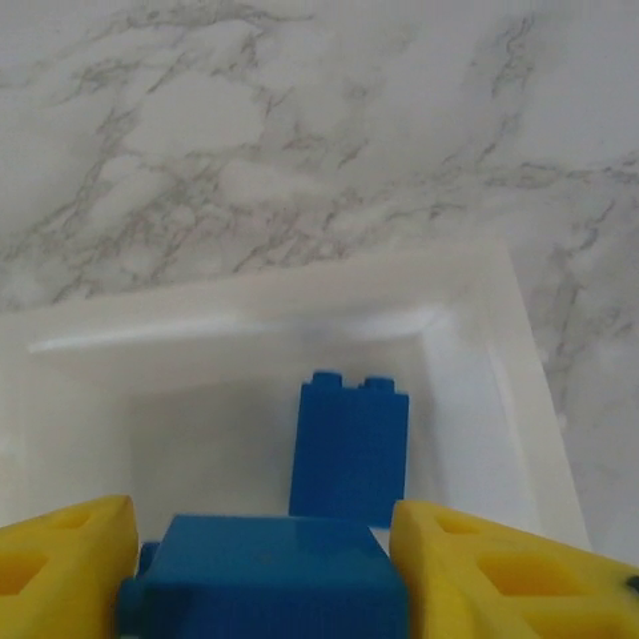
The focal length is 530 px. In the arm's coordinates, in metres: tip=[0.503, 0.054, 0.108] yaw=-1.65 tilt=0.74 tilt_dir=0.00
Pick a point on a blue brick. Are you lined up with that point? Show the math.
Blue brick: pixel (261, 587)
Where the gripper would land if it went straight down: (264, 526)
Gap right in the image ≈ 0.001 m
Gap up in the image ≈ -0.006 m
Image right, in the arm's axes = (cos(yaw), sin(yaw)) = (cos(-1.65), sin(-1.65)) = (-0.079, -0.997)
Image up, in the arm's axes = (-sin(yaw), cos(yaw)) = (0.997, -0.079)
Move = gap right * image right + gap up * image up = 0.001 * (-0.079, -0.997) + (-0.006) * (0.997, -0.079) = (-0.006, -0.001) m
New position = tip + move = (0.503, 0.054) + (-0.006, -0.001) = (0.497, 0.053) m
Length of the move = sqrt((-0.006)^2 + (-0.001)^2) = 0.006 m
Lined up (within 0.02 m)? 0.006 < 0.02, so yes
